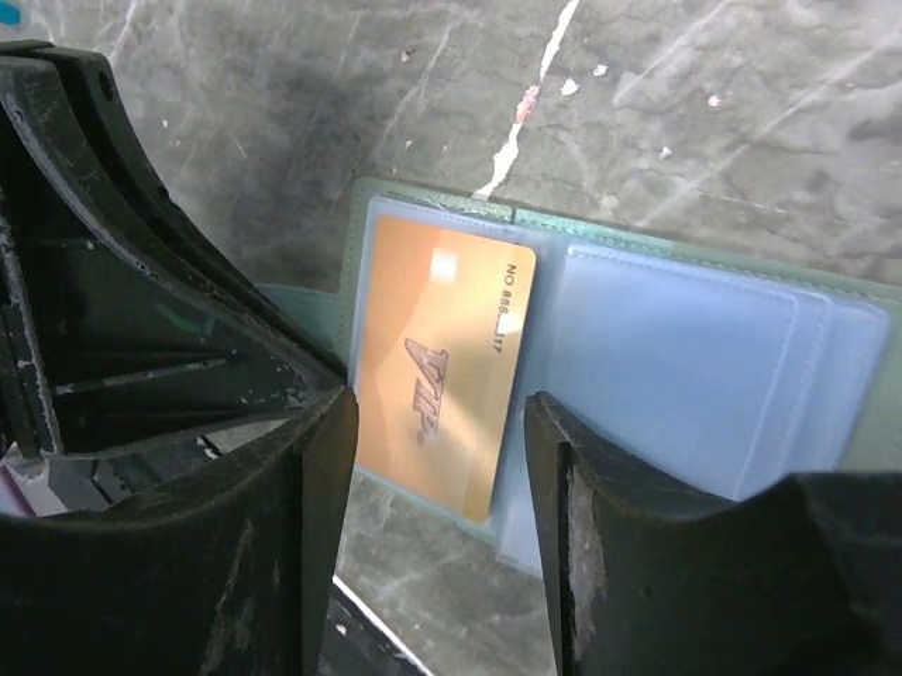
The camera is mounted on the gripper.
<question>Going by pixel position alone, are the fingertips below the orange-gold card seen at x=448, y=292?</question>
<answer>Yes.</answer>
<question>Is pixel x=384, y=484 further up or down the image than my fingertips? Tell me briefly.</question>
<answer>Pixel x=384, y=484 is further down in the image.</answer>
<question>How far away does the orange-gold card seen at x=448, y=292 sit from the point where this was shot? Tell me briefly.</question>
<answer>0.162 meters.</answer>
